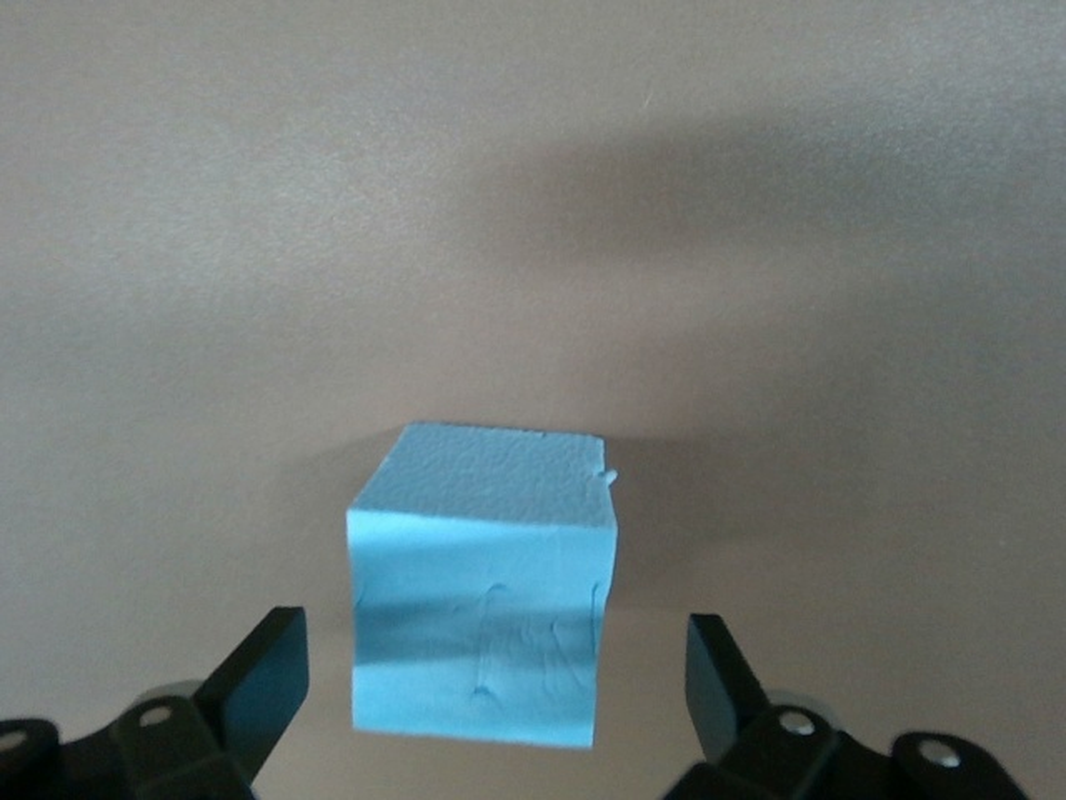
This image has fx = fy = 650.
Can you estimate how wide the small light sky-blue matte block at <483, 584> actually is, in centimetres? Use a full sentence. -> Side to side, the width of the small light sky-blue matte block at <483, 584> is about 5.5 centimeters.
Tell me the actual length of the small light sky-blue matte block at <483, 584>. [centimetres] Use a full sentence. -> In the real world, the longest dimension of the small light sky-blue matte block at <483, 584> is about 7.9 centimeters.
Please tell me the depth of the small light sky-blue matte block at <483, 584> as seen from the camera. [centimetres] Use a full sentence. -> The small light sky-blue matte block at <483, 584> sits 13.7 centimeters from the camera.
